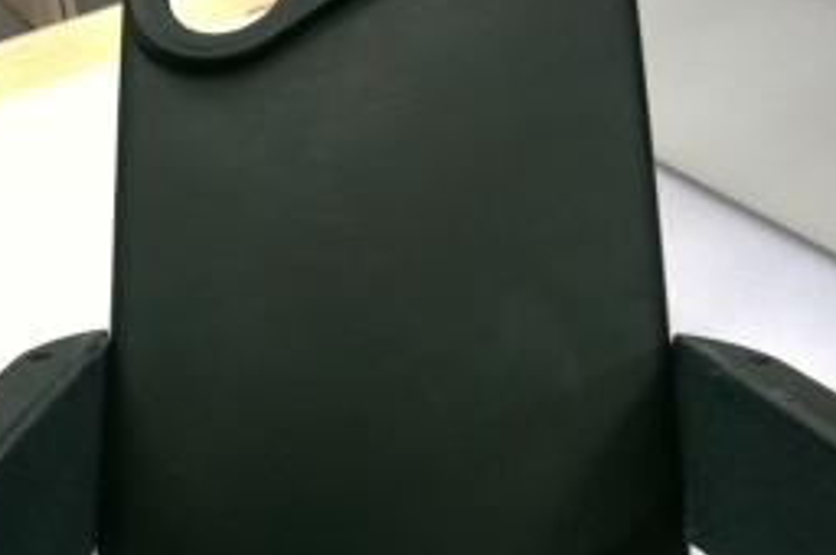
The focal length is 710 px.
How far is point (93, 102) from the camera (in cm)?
34.7
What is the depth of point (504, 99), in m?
0.09
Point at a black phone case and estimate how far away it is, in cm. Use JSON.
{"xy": [393, 546], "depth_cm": 8.6}
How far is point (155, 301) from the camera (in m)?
0.09
